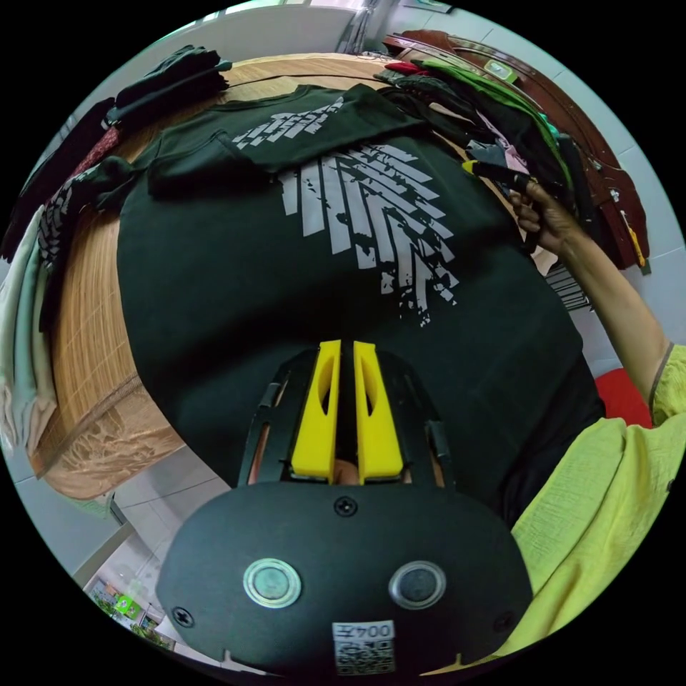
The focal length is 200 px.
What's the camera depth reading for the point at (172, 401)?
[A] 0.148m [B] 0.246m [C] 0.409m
[A] 0.148m
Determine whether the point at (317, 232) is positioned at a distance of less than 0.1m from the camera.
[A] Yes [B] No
[B] No
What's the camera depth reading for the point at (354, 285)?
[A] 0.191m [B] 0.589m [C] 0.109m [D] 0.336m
[A] 0.191m
